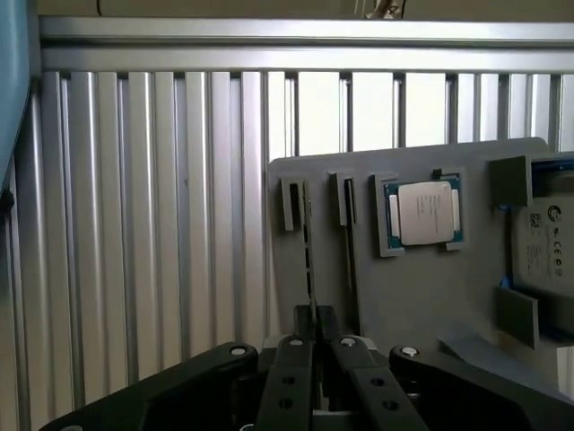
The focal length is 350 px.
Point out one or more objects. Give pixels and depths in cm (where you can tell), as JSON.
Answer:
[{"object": "grey tray", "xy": [413, 296], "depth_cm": 25.9}, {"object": "ram", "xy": [309, 260]}]

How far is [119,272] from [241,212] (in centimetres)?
10.0

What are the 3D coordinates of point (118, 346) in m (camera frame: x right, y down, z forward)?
(-0.124, 0.094, 0.259)

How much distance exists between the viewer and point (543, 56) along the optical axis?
26.5cm

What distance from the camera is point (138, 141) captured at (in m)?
0.25

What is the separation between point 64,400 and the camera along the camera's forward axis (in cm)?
25.9

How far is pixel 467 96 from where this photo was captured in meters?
0.26

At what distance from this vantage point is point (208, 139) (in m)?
0.26

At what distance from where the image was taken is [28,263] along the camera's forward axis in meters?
0.26

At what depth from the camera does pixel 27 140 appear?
25.0 centimetres

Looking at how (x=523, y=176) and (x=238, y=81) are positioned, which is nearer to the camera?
(x=523, y=176)

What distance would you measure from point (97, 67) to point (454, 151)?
26.4 centimetres

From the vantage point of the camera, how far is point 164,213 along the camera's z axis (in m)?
0.26

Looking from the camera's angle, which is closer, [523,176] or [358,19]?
[523,176]

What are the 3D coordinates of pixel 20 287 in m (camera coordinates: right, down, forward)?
(-0.196, 0.050, 0.256)

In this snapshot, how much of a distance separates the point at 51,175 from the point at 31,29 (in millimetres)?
94

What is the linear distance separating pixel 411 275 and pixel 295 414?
8.11 inches
